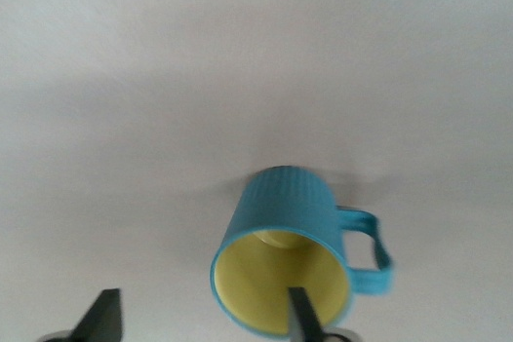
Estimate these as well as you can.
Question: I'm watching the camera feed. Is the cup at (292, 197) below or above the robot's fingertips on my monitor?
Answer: Above

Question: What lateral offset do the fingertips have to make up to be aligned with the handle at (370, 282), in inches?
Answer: 4 inches right

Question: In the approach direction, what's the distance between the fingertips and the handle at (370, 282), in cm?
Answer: ~9 centimetres

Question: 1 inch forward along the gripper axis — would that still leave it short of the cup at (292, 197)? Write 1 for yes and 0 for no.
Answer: 1

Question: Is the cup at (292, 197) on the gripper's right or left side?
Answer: Right

